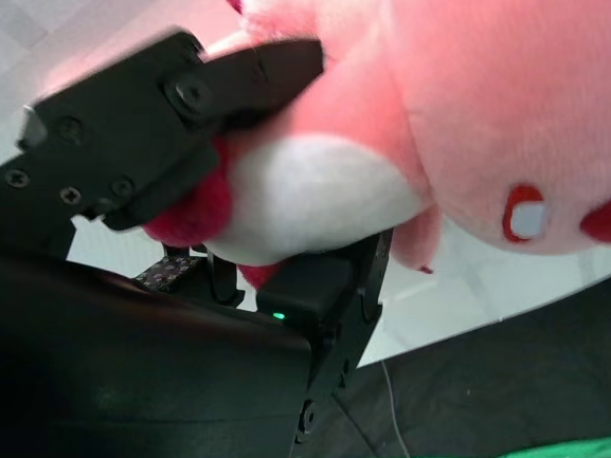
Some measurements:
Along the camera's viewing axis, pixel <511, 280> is thirty-five centimetres out.
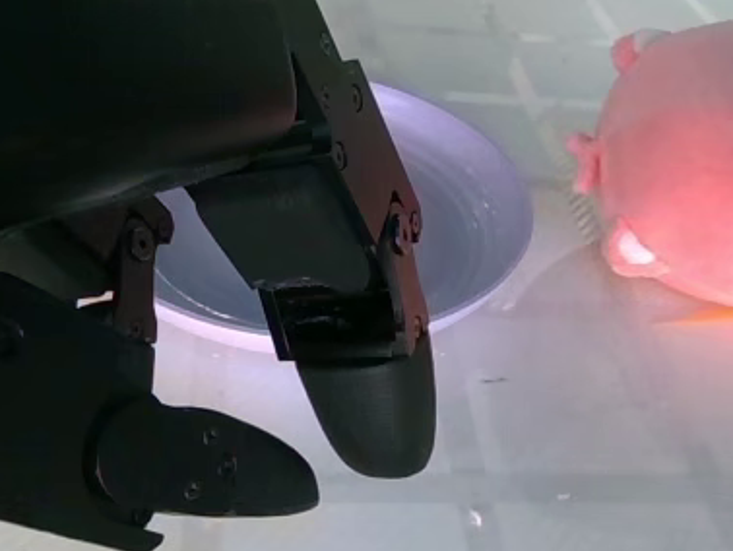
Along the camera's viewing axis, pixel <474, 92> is forty-seven centimetres out.
